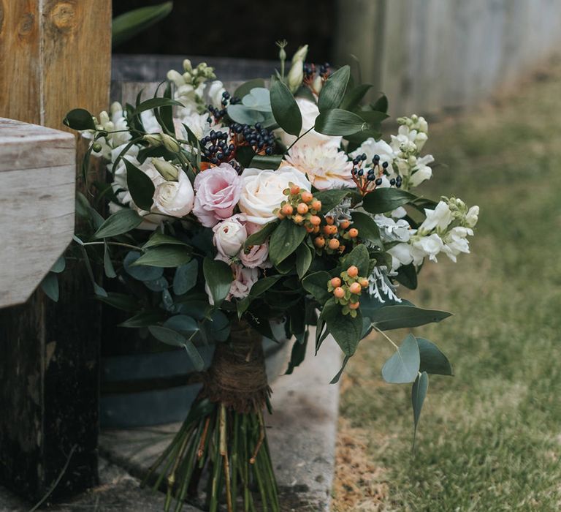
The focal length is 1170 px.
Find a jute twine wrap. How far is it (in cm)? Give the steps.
Pixel: (238, 371)
Opposite edges: (234, 410), (243, 320)
Apparent span = sqrt((243 - 234)**2 + (410 - 320)**2) = 90 px
True span ~ 9.2 cm
Depth = focal length * true span / apparent span = 1170 * 9.2 / 90 = 119.6 cm
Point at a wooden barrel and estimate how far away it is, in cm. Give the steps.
Pixel: (149, 359)
Opposite edges: (152, 423), (181, 58)
Apparent span = sqrt((181 - 152)**2 + (423 - 58)**2) = 366 px
True span ~ 42.6 cm
Depth = focal length * true span / apparent span = 1170 * 42.6 / 366 = 136.2 cm
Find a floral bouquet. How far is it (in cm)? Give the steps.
Pixel: (262, 246)
Opposite edges: (233, 510), (284, 45)
Apparent span = sqrt((284 - 233)**2 + (510 - 45)**2) = 468 px
True span ~ 44.0 cm
Depth = focal length * true span / apparent span = 1170 * 44.0 / 468 = 110.0 cm
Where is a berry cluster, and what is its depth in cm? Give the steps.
Pixel: (236, 140)
Opposite edges: (201, 150), (274, 135)
Apparent span = sqrt((274 - 201)**2 + (150 - 135)**2) = 75 px
True span ~ 7.0 cm
Depth = focal length * true span / apparent span = 1170 * 7.0 / 75 = 109.2 cm
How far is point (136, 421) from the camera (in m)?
1.37
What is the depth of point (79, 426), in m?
1.24
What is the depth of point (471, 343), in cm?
164.5
